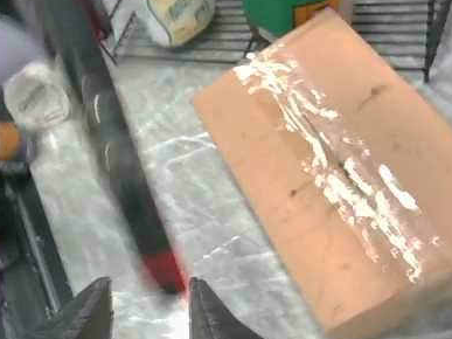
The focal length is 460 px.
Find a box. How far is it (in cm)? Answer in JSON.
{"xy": [430, 223], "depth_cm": 33.1}
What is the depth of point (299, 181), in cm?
38.8
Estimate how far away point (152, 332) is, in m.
0.51
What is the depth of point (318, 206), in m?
0.37
